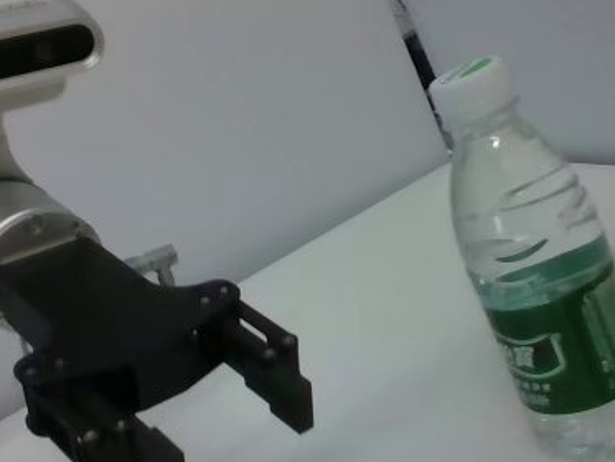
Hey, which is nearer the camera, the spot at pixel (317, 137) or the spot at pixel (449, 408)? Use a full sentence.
When the spot at pixel (317, 137) and the spot at pixel (449, 408) are compared by distance to the camera, the closer is the spot at pixel (449, 408).

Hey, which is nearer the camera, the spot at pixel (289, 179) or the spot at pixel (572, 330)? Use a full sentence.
When the spot at pixel (289, 179) and the spot at pixel (572, 330) are compared by distance to the camera, the closer is the spot at pixel (572, 330).

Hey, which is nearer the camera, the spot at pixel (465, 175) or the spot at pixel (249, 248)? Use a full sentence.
When the spot at pixel (465, 175) and the spot at pixel (249, 248) are compared by distance to the camera, the closer is the spot at pixel (465, 175).

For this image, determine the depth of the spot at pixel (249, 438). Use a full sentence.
From the viewpoint of this photo, the spot at pixel (249, 438) is 615 millimetres away.

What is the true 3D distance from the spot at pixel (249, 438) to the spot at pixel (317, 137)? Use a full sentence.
The spot at pixel (317, 137) lies at a distance from the spot at pixel (249, 438) of about 411 millimetres.

